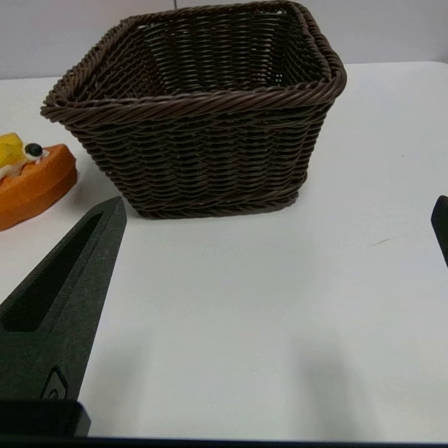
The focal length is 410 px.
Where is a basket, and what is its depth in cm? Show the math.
Pixel: (193, 100)
Edge pixels: (62, 123), (333, 101)
Apparent span = √((333 − 62)² + (123 − 101)²) = 272 px
Actual span ≈ 16.6 cm
Depth = focal length × actual span / apparent span = 410 × 16.6 / 272 = 25.0 cm
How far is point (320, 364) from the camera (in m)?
0.216
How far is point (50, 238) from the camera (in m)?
0.311
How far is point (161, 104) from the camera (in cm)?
23.9
